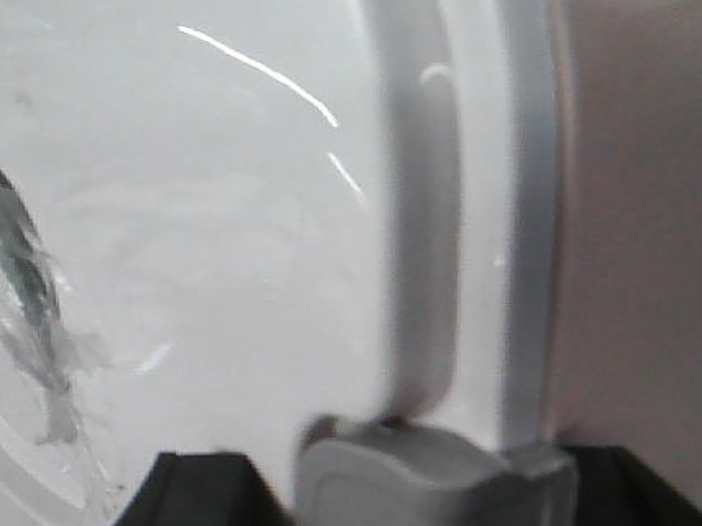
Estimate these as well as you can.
From the viewpoint of this photo, the pinkish wall at (643, 214) is 3.7 in away.
The depth of the lid at (184, 161) is 4.2 in.
Of the pair the point at (683, 383) and the point at (581, 250), the one farther out is the point at (683, 383).
The camera sees the point at (237, 124) at a depth of 3.9 in.
The z-distance from the camera to the point at (661, 106) is 3.6 in.
The segment joining the point at (683, 383) and the lid at (184, 161) has a length of 2.9 in.
The distance from the camera to the point at (124, 30) is 4.3 in.
From the viewpoint of this photo, the point at (556, 326) is 3.6 in away.
